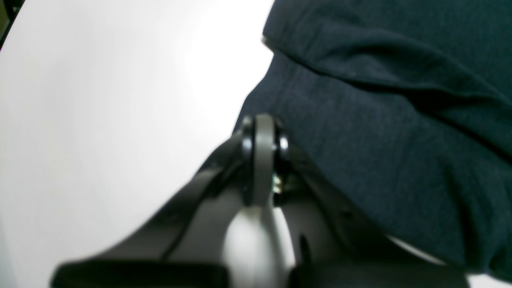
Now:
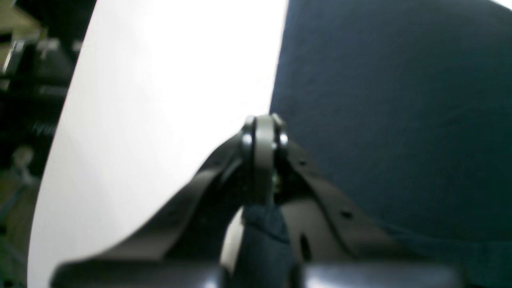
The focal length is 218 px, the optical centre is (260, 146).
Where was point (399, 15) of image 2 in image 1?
[475, 70]
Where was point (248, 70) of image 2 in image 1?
[205, 92]
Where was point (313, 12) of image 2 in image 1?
[333, 25]
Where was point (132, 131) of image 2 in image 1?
[35, 134]
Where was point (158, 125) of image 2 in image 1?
[66, 137]
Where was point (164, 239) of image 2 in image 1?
on the gripper
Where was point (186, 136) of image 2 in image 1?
[95, 165]
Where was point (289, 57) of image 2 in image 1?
[271, 89]
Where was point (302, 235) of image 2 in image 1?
on the gripper
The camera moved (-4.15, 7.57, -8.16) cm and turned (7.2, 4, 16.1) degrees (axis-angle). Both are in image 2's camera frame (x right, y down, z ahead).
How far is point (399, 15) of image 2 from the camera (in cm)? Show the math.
Match in image 1: (475, 70)
Lens distortion: small
Corrected for the turn = (475, 70) rotated by (-7.2, -4, -16.1) degrees = (416, 55)
Parallax in y = 55 - 15 = 40 px
Pixels from centre = 55 - 146 = -91 px
Depth = (focal length · move down - pixels from centre · move ahead) / parallax = (218 · 7.57 - (-91) · (-8.16)) / 40 = (1650.26 - 742.56) / 40 = 907.7 / 40 = 22.7 cm
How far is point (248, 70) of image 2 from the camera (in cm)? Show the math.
Match in image 1: (205, 92)
Lens distortion: small
Corrected for the turn = (205, 92) rotated by (-7.2, -4, -16.1) degrees = (181, 139)
Parallax in y = 139 - 70 = 69 px
Pixels from centre = 139 - 146 = -7 px
Depth = (focal length · move down - pixels from centre · move ahead) / parallax = (218 · 7.57 - (-7) · (-8.16)) / 69 = (1650.26 - 57.12) / 69 = 1593.14 / 69 = 23.1 cm
